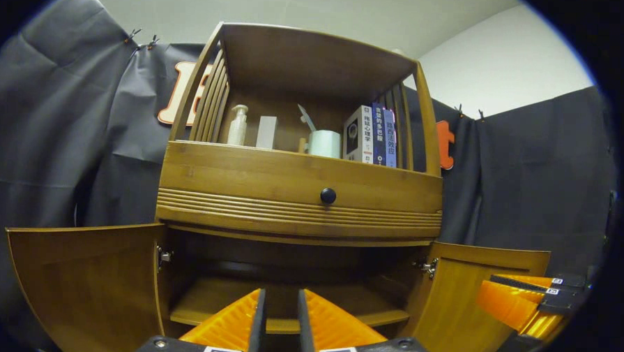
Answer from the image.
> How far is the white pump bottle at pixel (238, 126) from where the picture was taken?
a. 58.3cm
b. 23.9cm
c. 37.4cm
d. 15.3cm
a
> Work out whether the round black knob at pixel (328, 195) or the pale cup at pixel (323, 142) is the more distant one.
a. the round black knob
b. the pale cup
b
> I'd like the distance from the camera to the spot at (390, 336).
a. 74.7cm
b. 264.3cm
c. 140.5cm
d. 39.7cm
d
